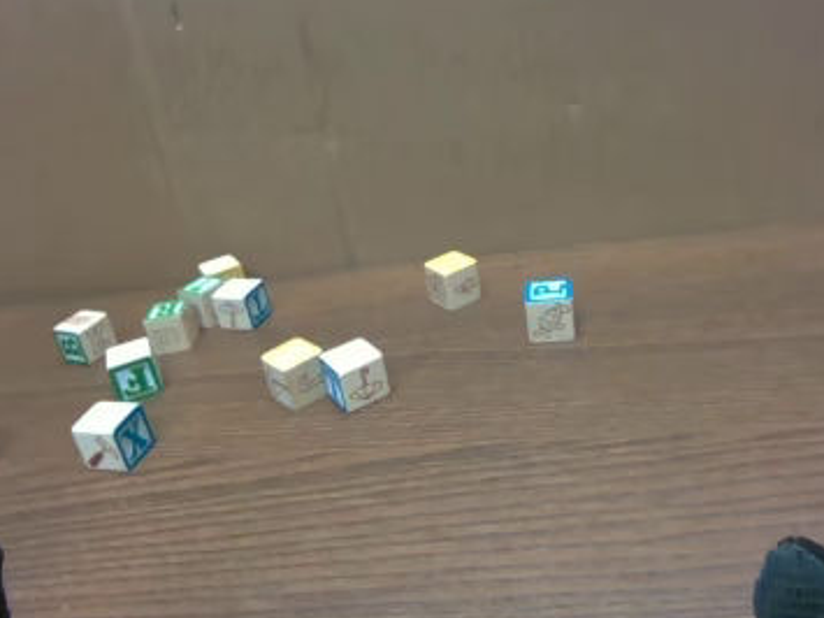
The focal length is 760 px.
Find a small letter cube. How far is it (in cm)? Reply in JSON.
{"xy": [291, 365], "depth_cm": 46.4}
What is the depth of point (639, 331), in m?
0.483
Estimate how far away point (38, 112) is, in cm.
64.7
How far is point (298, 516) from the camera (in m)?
0.382
